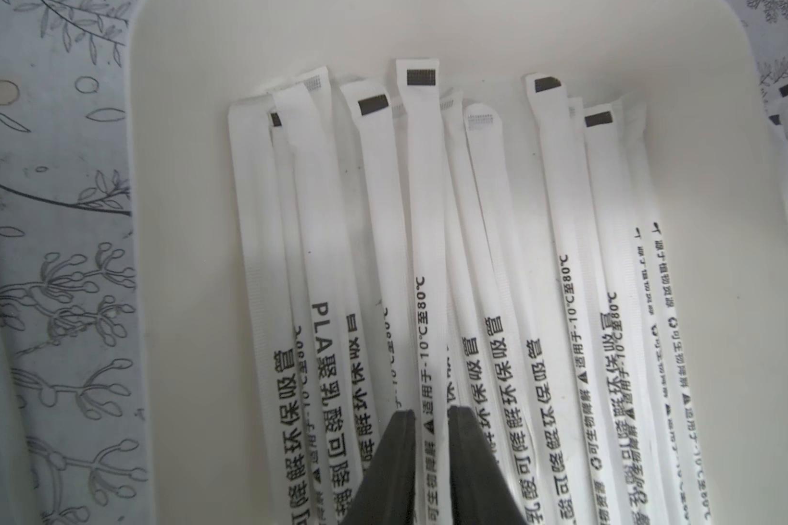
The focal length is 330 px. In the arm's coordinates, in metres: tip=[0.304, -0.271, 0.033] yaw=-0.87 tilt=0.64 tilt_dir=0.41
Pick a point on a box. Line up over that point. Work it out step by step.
Box: pixel (259, 38)
Going straight down, the gripper lands at: (419, 408)
Error right in the picture: about -0.052 m
Error up in the picture: about 0.106 m
Picture right, in the arm's axes = (cos(yaw), sin(yaw)) = (cos(-0.87), sin(-0.87)) = (0.645, -0.764)
Picture up, in the arm's axes = (-sin(yaw), cos(yaw)) = (0.764, 0.645)
Move = error right * picture right + error up * picture up = -0.052 * (0.645, -0.764) + 0.106 * (0.764, 0.645) = (0.047, 0.108) m
New position = tip + move = (0.304, -0.271) + (0.047, 0.108) = (0.351, -0.163) m
Length of the move = sqrt(0.047^2 + 0.108^2) = 0.118 m
Lined up to begin with (within 0.02 m)? 0.118 >= 0.02, so no
